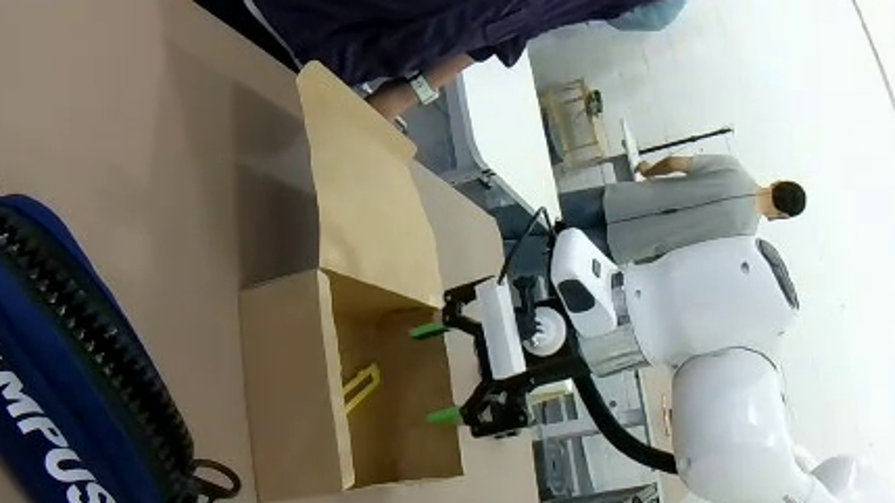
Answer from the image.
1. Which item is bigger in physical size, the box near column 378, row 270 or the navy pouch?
the box
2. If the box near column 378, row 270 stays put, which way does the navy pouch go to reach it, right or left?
right
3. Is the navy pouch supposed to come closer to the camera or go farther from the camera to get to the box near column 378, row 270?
farther
